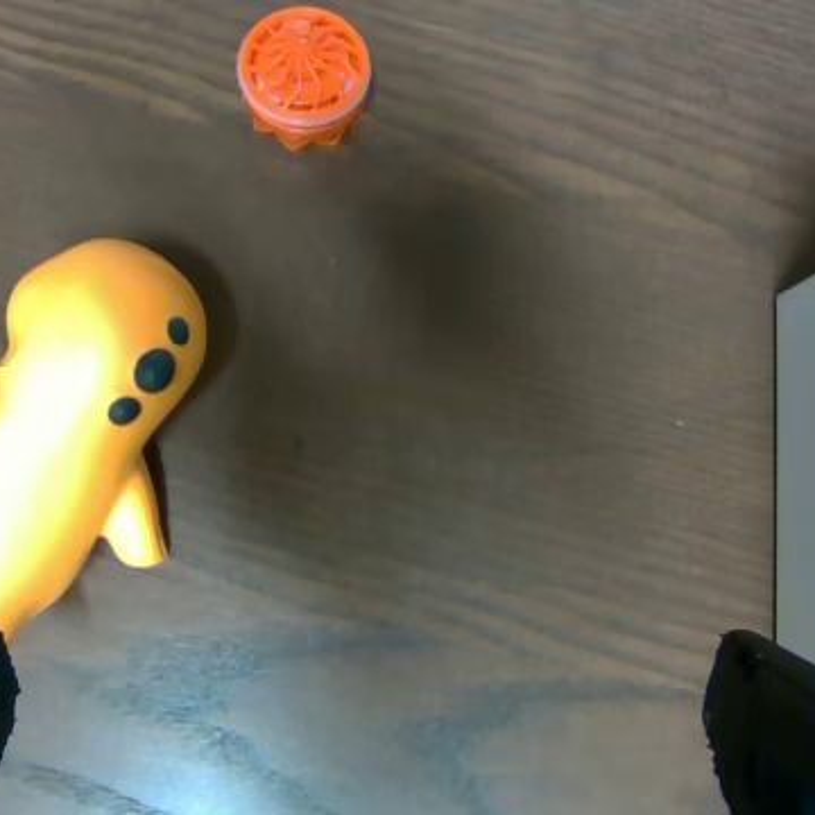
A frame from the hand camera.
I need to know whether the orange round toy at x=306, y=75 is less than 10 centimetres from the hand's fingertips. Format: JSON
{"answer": false}
